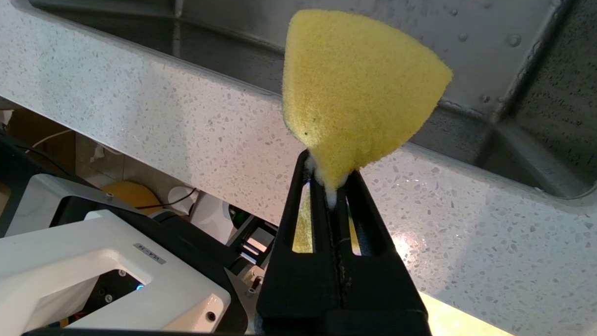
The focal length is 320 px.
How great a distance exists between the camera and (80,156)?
1479mm

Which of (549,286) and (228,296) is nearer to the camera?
(549,286)

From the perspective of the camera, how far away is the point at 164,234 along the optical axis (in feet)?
1.319

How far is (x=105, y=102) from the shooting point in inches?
11.58

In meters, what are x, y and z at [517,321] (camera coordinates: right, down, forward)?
(0.153, 0.107, 0.222)

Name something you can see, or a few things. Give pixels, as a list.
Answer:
- sponge (357, 87)

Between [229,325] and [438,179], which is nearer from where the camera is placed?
[438,179]

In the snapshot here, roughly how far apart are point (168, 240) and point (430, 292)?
0.306m

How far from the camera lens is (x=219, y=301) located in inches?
13.36

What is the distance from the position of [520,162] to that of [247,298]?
308mm

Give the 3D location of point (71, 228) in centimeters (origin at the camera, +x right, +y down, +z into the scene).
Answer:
(-23.0, 6.1, 31.7)

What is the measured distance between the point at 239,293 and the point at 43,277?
0.617ft

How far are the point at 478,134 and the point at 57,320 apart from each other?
0.480m

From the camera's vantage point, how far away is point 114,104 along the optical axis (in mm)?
291

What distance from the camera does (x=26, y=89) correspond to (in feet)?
1.071

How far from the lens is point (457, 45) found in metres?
0.374

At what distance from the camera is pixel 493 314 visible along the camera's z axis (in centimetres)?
22.6

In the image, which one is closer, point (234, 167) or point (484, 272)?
point (484, 272)
